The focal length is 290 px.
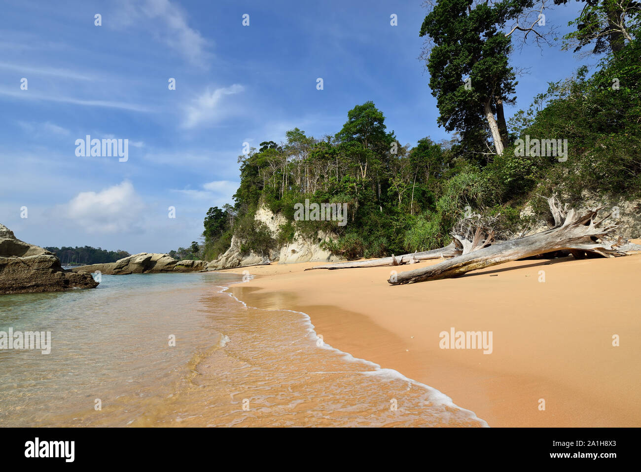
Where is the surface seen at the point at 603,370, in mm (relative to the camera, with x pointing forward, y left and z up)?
(2389, -2367, -1127)

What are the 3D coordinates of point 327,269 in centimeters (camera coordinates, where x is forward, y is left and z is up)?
(1802, -42, -212)

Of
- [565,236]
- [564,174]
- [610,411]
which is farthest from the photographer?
[564,174]

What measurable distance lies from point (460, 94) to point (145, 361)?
2257cm

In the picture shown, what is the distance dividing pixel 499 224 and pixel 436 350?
11393mm

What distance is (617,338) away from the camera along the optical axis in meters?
2.94

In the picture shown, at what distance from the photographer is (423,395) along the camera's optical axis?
2.37 m

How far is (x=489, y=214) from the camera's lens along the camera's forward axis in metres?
14.5

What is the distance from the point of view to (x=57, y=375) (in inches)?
134

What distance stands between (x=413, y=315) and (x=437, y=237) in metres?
14.4

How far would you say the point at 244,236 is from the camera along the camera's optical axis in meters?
39.7

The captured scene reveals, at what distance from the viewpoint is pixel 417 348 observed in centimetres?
352

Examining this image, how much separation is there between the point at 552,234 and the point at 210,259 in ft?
176

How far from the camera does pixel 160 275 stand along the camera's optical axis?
30781 millimetres

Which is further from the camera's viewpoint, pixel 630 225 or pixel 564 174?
pixel 564 174

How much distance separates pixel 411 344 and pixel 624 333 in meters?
2.19

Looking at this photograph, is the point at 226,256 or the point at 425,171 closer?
the point at 425,171

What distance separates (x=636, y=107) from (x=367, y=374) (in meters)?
15.3

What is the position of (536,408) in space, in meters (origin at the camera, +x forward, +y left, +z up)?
(2.03, -1.53, -1.22)

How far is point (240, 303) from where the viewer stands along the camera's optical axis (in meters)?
8.54

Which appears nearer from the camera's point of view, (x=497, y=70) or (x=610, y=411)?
(x=610, y=411)

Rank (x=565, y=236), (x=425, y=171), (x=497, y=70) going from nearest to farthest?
(x=565, y=236) → (x=497, y=70) → (x=425, y=171)

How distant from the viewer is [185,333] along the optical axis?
199 inches
